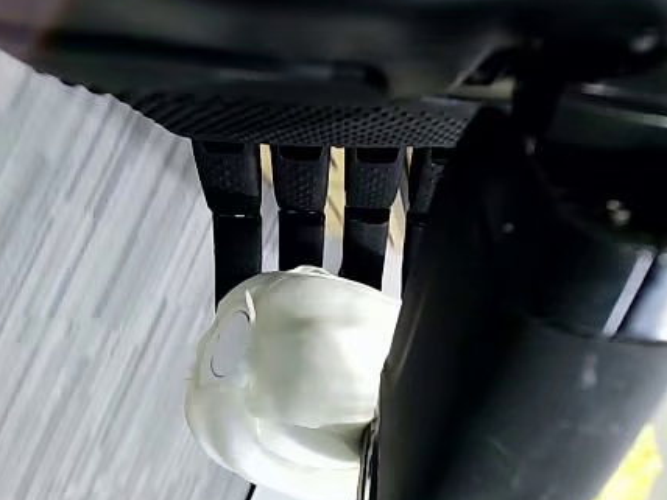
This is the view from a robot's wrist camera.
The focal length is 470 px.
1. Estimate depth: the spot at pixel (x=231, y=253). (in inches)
It's about 5.9 in away.
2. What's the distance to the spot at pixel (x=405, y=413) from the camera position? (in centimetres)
Roughly 6.9 cm.
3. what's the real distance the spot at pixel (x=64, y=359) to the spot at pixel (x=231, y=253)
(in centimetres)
roughly 107.7 cm
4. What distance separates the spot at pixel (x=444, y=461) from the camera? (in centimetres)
I'd estimate 6.3 cm.
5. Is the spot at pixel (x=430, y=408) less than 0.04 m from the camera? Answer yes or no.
No.
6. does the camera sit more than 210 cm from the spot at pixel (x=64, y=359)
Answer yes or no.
No.
